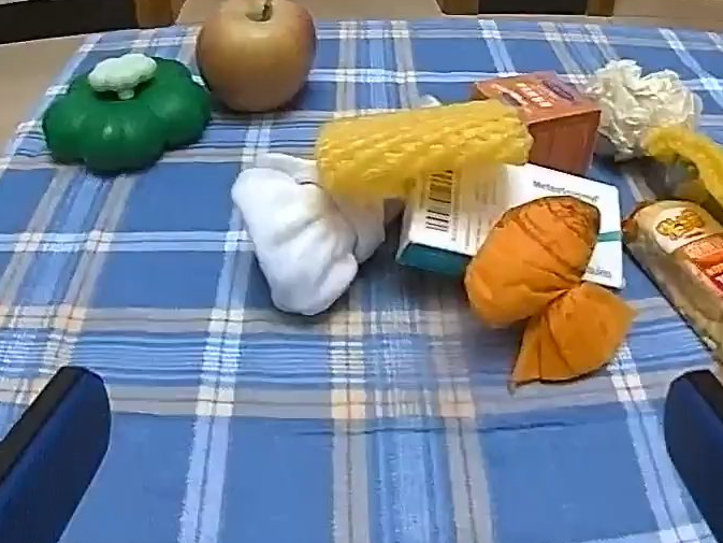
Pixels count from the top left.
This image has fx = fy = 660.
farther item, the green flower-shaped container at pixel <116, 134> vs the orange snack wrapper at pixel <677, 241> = green flower-shaped container
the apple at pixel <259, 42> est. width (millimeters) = 69
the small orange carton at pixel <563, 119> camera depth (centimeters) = 29.3
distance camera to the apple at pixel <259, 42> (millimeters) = 341
